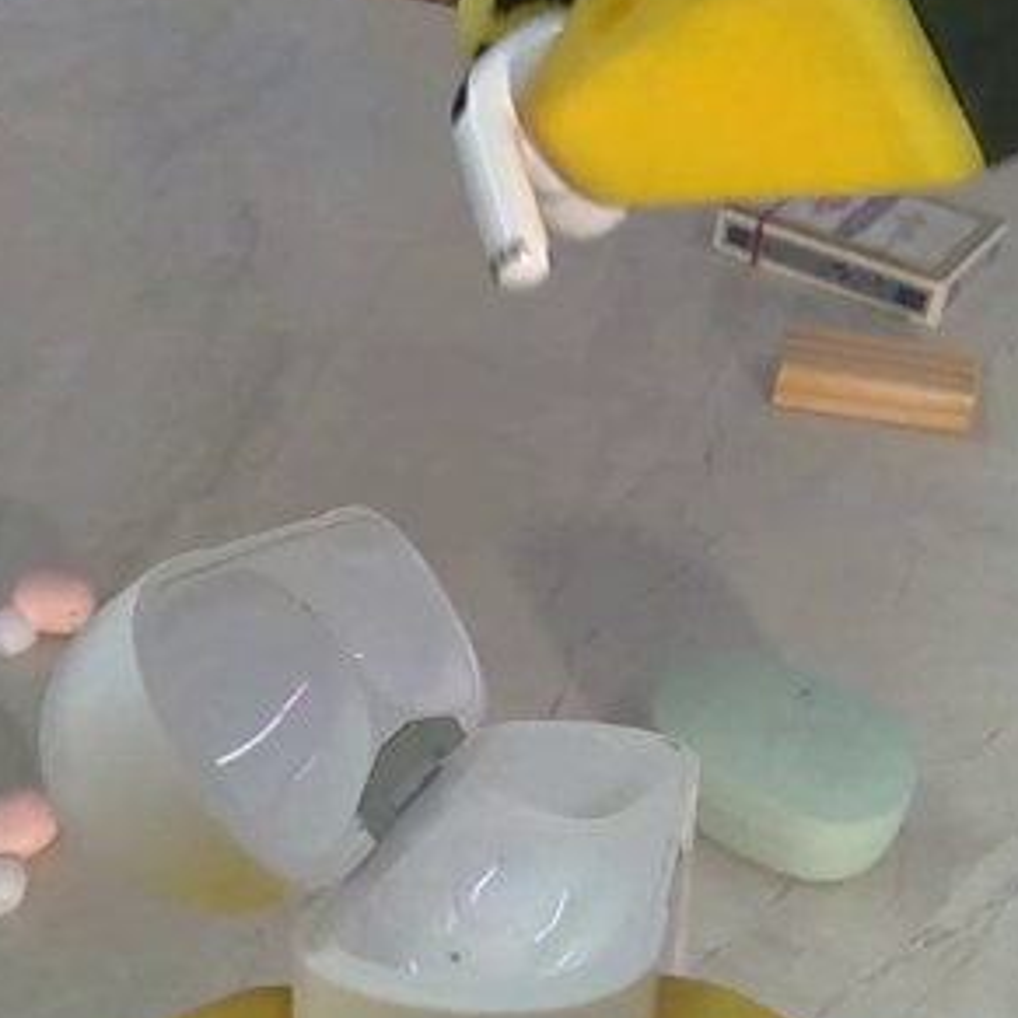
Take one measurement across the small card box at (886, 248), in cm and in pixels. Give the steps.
True span: about 7.9 cm
Opposite edges: (750, 210), (965, 271)
Span in pixels = sqrt((965 - 750)^2 + (271 - 210)^2) = 223 px
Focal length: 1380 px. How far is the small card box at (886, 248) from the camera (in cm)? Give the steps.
Depth = focal length * true span / span in pixels = 1380 * 7.9 / 223 = 48.9 cm
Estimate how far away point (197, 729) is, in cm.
7.5
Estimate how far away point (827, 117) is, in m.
0.121
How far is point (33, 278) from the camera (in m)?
0.484
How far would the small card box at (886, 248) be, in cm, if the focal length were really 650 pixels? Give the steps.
Depth = focal length * true span / span in pixels = 650 * 7.9 / 223 = 23.0 cm
